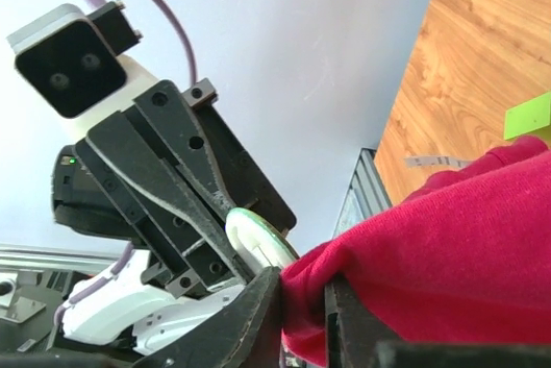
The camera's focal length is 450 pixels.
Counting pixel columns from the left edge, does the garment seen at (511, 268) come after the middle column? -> yes
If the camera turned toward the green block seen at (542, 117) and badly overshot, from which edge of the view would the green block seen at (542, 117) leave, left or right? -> left
